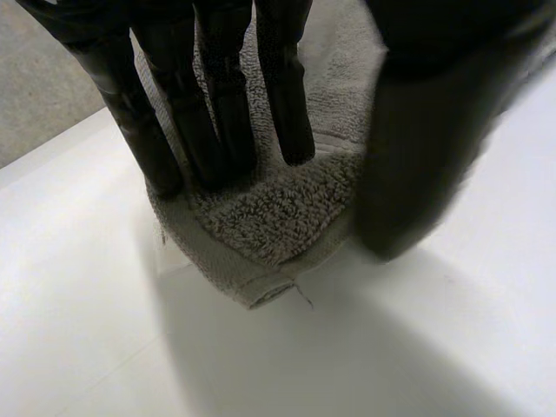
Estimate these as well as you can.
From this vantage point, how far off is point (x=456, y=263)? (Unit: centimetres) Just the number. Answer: 11.4
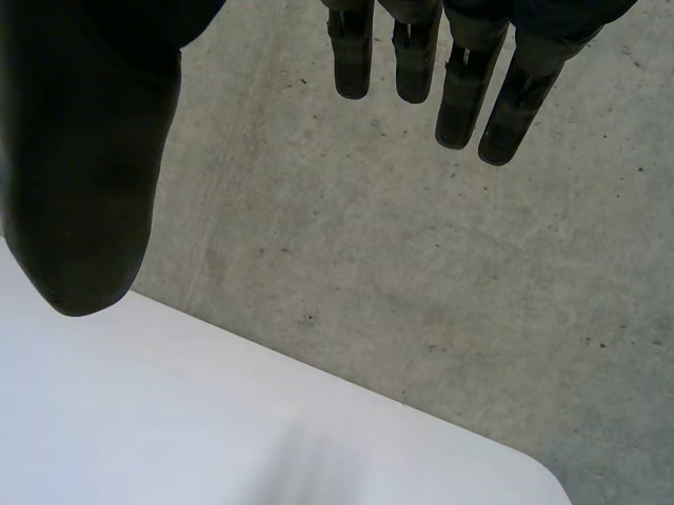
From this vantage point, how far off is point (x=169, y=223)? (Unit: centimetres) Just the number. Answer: 69.9
